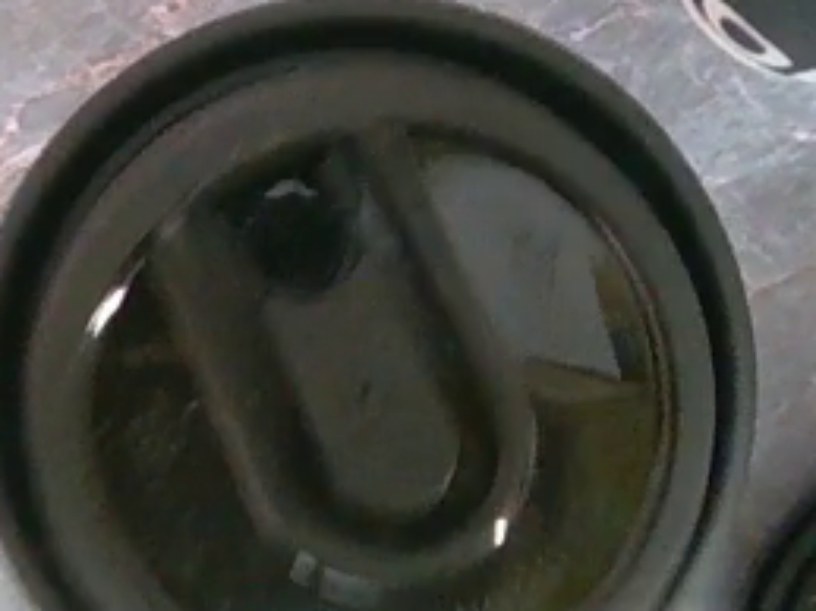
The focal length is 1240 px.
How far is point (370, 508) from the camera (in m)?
0.13
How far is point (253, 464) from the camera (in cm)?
12.7
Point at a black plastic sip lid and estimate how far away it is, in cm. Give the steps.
Location: (363, 348)
Edge pixels: (11, 208), (696, 551)
Span in the image = √((696 - 11)² + (551 - 208)²) = 766 px
Physical span ≈ 8.2 cm
Distance from the camera = focal length × physical span / span in the image = 1240 × 8.2 / 766 = 13.3 cm
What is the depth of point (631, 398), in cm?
12.8
